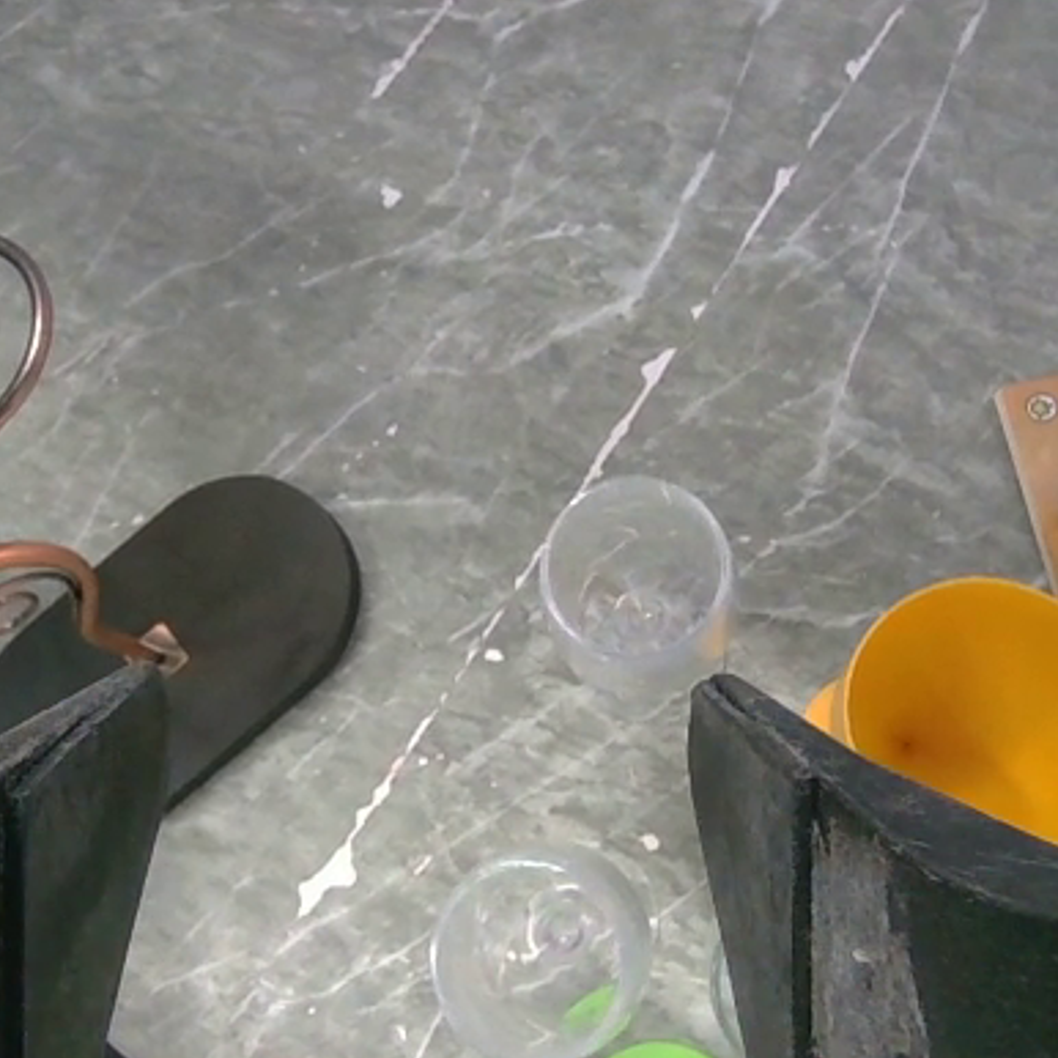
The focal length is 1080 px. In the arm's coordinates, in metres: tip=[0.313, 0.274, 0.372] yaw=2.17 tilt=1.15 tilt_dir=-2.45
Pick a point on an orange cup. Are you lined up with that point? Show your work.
Orange cup: at (982, 689)
Going straight down, the gripper lands at: (621, 795)
Error right in the picture ≈ 0.132 m
Error up in the picture ≈ 0.030 m
Picture right, in the arm's axes = (cos(yaw), sin(yaw)) = (cos(2.17), sin(2.17)) = (-0.564, 0.826)
Picture up, in the arm's axes = (-sin(yaw), cos(yaw)) = (-0.826, -0.564)
Move = error right × picture right + error up × picture up = 0.132 × (-0.564, 0.826) + 0.030 × (-0.826, -0.564) = (-0.099, 0.092) m
Target = tip + move = (0.313, 0.274) + (-0.099, 0.092) = (0.214, 0.366) m
Distance to move = √((-0.099)² + 0.092²) = 0.135 m
Lined up (within 0.02 m)? 0.135 ≥ 0.02, so no
